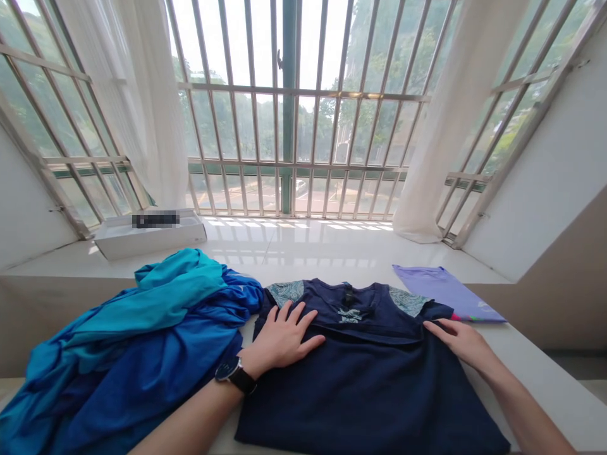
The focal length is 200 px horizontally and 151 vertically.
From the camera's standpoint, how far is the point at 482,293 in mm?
1393

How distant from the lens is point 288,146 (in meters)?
1.083

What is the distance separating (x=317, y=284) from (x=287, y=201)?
2.812 feet

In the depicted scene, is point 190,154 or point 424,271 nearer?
point 424,271

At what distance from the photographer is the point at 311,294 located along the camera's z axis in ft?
1.679

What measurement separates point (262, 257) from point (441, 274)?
1.245 metres

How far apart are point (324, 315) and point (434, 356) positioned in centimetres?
21.9

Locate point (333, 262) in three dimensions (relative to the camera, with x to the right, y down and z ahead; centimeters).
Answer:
(23.4, 35.5, 151.2)

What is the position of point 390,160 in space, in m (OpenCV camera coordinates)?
(0.510, -0.511, 1.119)

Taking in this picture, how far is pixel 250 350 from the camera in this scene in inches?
12.99

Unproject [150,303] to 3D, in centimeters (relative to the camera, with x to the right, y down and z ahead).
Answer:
(-26.8, 17.5, 35.2)

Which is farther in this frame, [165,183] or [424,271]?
[165,183]

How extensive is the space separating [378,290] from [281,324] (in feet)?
0.920

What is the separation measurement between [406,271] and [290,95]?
1.112 metres

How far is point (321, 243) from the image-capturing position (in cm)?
141.6

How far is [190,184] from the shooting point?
3.870 feet

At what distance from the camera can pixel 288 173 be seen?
1.166 m

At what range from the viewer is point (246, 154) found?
3.519ft

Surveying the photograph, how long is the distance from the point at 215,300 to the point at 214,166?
1.001 metres

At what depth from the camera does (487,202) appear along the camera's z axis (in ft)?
2.564
